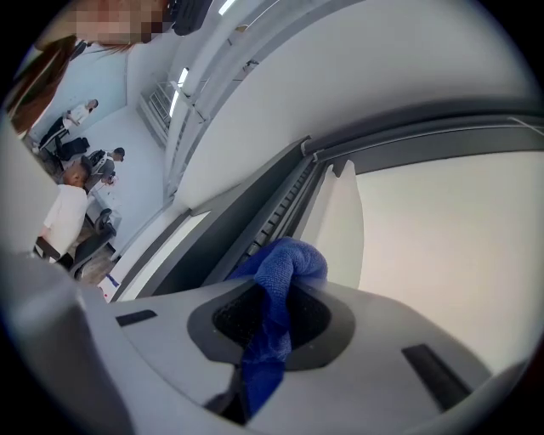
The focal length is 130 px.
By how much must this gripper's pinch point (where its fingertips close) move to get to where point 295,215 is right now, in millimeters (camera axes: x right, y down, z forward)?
(33, -51, 52)

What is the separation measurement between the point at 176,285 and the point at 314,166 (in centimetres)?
25.8

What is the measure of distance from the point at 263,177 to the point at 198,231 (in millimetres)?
115

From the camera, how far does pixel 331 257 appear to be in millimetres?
147

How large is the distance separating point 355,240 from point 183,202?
1856 millimetres

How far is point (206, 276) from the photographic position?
0.345ft

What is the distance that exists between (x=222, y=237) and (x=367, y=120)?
28.9 centimetres

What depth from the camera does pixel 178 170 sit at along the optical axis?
56.26 inches

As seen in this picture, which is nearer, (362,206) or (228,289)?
(228,289)

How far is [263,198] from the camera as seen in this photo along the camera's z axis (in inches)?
6.73

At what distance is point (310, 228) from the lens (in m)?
0.168

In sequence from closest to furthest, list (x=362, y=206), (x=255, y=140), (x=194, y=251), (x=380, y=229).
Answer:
(x=194, y=251), (x=380, y=229), (x=362, y=206), (x=255, y=140)

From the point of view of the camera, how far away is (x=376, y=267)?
0.354ft

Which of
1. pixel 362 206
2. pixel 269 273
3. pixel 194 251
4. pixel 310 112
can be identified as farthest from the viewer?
pixel 310 112

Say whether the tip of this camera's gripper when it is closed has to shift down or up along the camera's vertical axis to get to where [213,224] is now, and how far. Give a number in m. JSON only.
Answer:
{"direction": "up", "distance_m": 0.042}

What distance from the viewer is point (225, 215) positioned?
0.137m

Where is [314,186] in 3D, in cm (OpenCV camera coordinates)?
(6.4, -4.5, 20.0)

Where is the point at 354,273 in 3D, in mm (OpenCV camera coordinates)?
(86, 64, 117)

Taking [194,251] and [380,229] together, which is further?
[380,229]

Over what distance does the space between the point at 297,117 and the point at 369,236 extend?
341 millimetres

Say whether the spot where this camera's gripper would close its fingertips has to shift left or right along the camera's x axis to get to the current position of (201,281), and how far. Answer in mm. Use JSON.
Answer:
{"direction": "left", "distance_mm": 61}

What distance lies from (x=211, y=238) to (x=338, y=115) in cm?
37.2

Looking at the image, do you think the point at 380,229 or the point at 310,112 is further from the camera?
the point at 310,112

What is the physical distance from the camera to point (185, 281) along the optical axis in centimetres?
9.8

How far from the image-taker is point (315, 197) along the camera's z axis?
19.3 cm

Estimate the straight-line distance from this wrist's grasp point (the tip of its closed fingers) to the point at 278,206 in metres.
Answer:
0.080

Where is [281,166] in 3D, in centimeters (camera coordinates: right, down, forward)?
(1.3, -8.1, 21.3)
